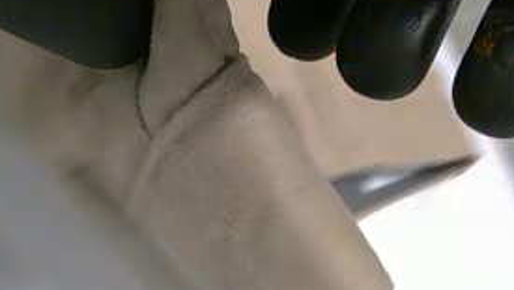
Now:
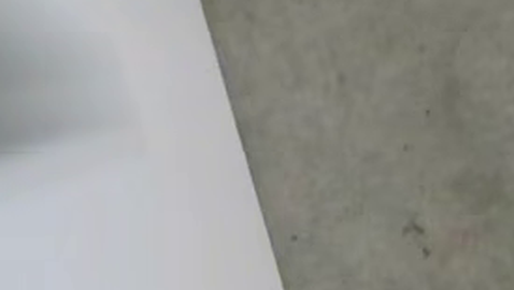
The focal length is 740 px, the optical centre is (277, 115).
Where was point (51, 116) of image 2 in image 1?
[389, 180]
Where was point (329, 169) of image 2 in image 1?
out of view
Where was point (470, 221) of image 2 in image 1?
out of view
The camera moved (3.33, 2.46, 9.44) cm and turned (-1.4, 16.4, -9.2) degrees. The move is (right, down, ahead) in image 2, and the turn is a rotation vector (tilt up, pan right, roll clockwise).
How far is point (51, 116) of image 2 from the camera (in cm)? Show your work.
Same point in image 1: (389, 180)
Lens distortion: small
With the camera's turn undone = (389, 180) rotated by (1.4, -16.4, 9.2) degrees = (166, 162)
Shift in x = 166 - 51 = 115 px
Pixels from centre = 166 - 277 = -111 px
Depth = (focal length * move right - pixels from centre * move ahead) / shift = (740 * 3.33 - (-111) * 9.44) / 115 = (2464.2 - (-1047.84)) / 115 = 3512.04 / 115 = 30.5 cm
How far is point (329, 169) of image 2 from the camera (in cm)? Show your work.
Same point in image 1: out of view, so can't triangulate
Depth ≈ 54.2 cm
